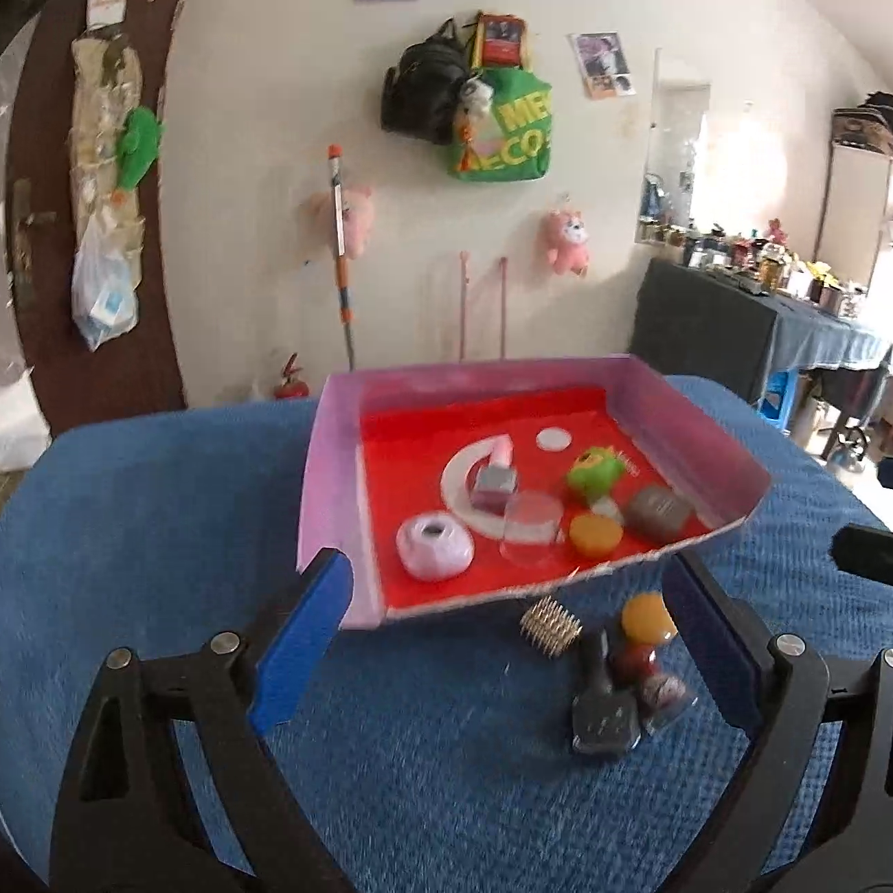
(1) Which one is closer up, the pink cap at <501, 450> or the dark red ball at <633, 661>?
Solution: The closer one is the dark red ball.
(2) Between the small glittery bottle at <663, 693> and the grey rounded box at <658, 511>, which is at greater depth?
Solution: It would be the grey rounded box.
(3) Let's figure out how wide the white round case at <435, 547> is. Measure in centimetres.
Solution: Around 4.8 cm, I'd say.
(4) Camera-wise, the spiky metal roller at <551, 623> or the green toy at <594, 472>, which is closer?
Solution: The spiky metal roller, by the look of it.
